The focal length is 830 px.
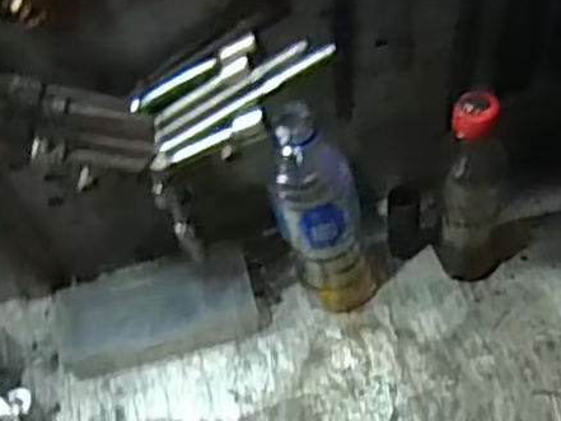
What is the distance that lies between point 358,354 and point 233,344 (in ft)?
0.340

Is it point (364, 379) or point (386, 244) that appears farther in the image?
point (386, 244)

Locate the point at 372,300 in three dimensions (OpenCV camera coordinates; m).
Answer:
(0.078, 0.077, 0.699)

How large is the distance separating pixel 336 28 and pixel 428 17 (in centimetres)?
7.3

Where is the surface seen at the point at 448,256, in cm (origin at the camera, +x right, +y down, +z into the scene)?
(14.1, 3.8, 68.4)

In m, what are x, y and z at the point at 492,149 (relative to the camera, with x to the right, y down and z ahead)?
(0.153, -0.044, 0.587)

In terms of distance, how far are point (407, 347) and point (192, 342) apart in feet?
0.582

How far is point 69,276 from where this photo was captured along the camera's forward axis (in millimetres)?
730

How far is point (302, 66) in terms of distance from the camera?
1.571 feet

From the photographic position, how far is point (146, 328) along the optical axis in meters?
0.692

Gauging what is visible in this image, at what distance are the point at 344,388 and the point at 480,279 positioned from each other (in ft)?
0.494

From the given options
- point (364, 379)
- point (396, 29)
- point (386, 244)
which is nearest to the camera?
point (396, 29)

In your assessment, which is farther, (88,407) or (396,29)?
(88,407)

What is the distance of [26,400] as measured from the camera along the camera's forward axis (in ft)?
1.795

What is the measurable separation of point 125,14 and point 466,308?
36.2 cm

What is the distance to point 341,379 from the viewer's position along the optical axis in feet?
2.169

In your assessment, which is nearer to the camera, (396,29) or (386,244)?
(396,29)

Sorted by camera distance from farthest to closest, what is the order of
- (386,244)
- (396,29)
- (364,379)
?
(386,244) > (364,379) > (396,29)

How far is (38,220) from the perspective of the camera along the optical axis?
0.663 metres

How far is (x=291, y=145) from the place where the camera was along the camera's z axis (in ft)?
1.811

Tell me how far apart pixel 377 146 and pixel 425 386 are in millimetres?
199

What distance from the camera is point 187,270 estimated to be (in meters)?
0.711

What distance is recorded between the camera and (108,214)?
2.254 feet
